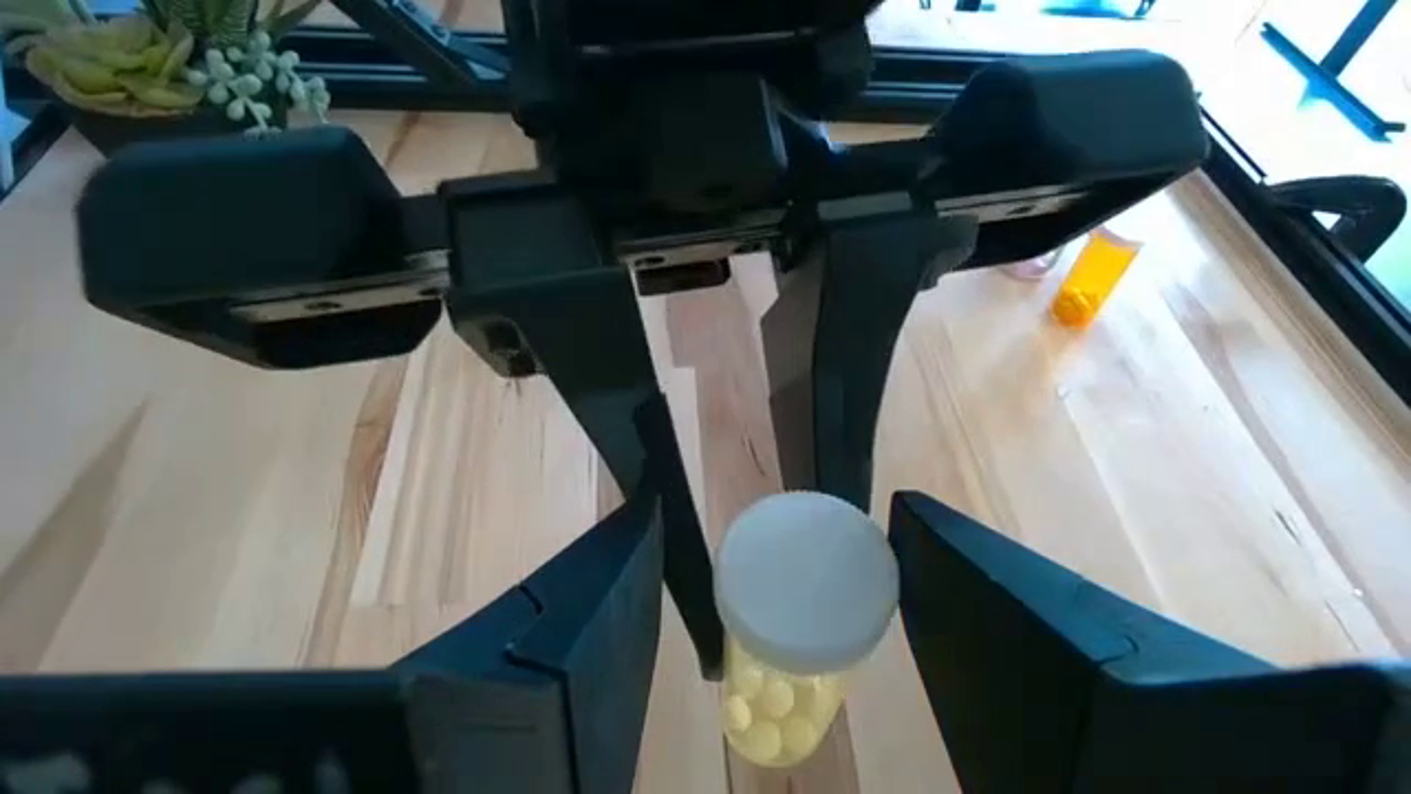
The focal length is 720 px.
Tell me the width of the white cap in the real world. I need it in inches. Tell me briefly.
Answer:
1.0 inches wide.
